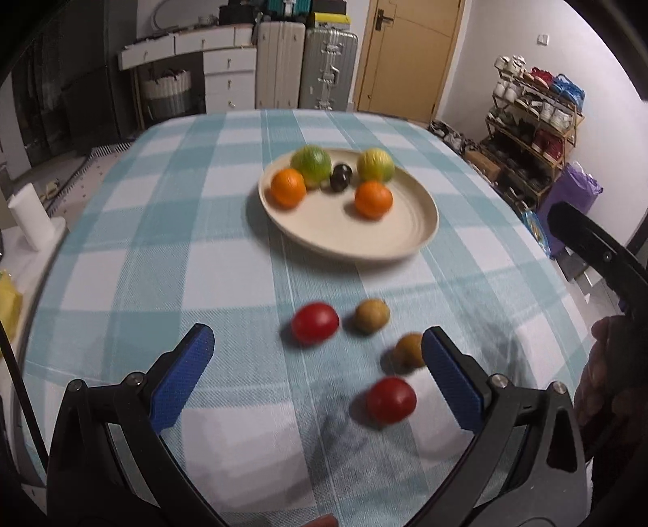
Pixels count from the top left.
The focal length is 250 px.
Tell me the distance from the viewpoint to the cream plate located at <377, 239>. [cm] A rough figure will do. 26 cm
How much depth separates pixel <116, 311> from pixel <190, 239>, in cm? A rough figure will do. 7 cm
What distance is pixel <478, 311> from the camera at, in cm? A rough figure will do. 22 cm
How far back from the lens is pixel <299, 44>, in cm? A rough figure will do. 123 cm
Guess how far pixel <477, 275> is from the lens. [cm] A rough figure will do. 25 cm
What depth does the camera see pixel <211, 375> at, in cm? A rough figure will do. 15 cm
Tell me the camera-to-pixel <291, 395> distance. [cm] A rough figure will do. 15 cm
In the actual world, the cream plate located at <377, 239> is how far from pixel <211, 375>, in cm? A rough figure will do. 21 cm
